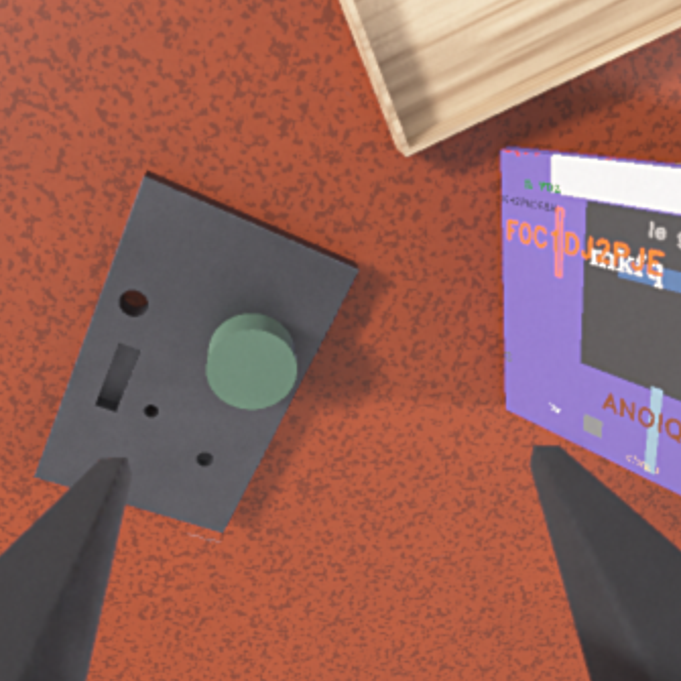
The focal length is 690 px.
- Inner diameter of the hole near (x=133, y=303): 1.1 cm
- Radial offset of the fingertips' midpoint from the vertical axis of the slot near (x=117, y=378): 8.3 cm
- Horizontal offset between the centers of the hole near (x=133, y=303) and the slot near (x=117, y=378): 3.3 cm
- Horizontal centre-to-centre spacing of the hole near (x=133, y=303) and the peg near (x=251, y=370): 4.9 cm
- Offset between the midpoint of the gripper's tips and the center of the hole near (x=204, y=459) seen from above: 9.1 cm
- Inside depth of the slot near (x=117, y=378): 0.7 cm
